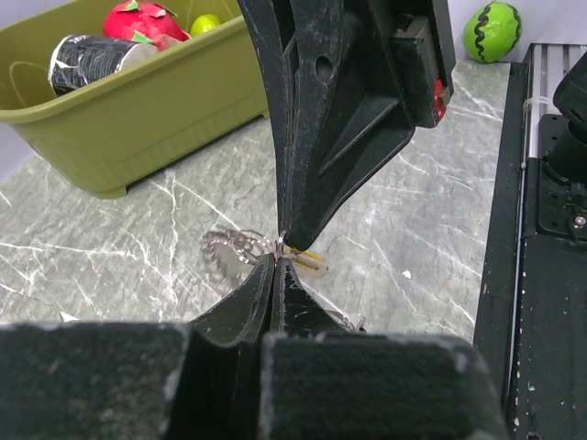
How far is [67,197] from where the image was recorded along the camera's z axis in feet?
1.737

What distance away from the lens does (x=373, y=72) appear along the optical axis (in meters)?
0.145

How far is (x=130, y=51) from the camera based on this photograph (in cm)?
41.2

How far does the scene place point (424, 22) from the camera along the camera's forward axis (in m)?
0.132

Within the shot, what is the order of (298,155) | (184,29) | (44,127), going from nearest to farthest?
(298,155) < (44,127) < (184,29)

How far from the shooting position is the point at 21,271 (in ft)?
1.502

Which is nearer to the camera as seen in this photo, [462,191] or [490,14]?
[462,191]

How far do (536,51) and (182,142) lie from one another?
0.582m

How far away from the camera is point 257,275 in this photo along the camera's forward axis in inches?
4.71

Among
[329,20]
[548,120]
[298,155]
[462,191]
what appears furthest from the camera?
[548,120]

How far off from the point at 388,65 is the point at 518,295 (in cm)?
31.7

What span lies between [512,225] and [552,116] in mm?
189

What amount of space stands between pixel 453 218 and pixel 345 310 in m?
0.170

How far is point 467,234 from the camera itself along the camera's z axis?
1.317ft

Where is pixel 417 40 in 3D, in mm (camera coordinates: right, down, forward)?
(46, -66, 129)

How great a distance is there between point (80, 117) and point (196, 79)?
14.0cm

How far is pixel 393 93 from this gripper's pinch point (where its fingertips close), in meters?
0.086

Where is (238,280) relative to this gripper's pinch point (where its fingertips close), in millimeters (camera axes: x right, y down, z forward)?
(-55, 48, 255)

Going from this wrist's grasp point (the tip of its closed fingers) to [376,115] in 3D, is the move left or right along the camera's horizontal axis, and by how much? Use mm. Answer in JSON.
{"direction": "right", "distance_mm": 42}

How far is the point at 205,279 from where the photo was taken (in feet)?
1.358

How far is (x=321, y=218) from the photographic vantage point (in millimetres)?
164

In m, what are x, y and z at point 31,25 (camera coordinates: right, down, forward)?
(-0.382, -0.289, 0.521)

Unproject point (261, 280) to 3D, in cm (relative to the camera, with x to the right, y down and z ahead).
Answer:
(-1.0, 1.8, 11.3)

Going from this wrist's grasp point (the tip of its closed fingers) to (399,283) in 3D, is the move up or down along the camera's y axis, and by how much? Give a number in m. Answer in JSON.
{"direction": "down", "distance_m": 0.047}

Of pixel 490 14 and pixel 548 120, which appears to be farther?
pixel 490 14

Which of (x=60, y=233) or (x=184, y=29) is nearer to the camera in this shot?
(x=60, y=233)

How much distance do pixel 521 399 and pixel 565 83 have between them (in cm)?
29.9
